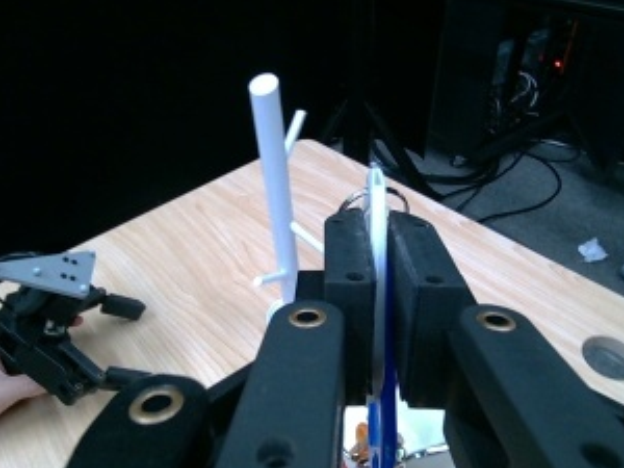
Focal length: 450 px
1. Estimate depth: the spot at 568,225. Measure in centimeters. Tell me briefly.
From the lens, the spot at 568,225 is about 150.0 cm away.
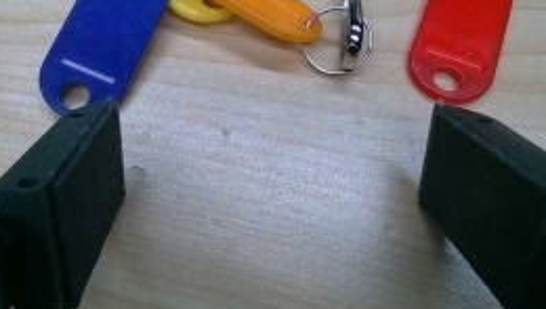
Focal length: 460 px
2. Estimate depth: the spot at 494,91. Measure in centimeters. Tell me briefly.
From the lens, the spot at 494,91 is about 12.4 cm away.
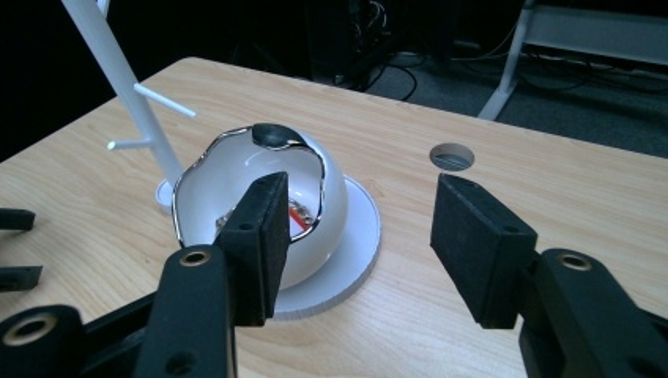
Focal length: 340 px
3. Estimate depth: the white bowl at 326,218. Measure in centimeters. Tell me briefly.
From the lens, the white bowl at 326,218 is about 23.2 cm away.
